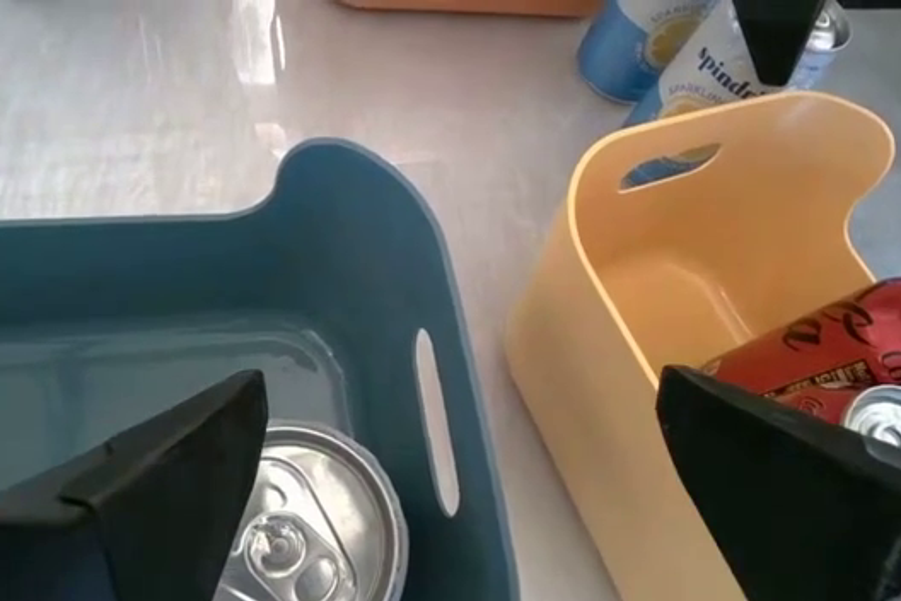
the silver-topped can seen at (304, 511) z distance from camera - 12.7 cm.
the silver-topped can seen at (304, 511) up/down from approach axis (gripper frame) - 3.3 cm down.
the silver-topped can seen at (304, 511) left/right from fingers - 3.6 cm to the left.
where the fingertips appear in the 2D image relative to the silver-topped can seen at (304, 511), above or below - Above.
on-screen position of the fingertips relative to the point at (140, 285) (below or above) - Below.
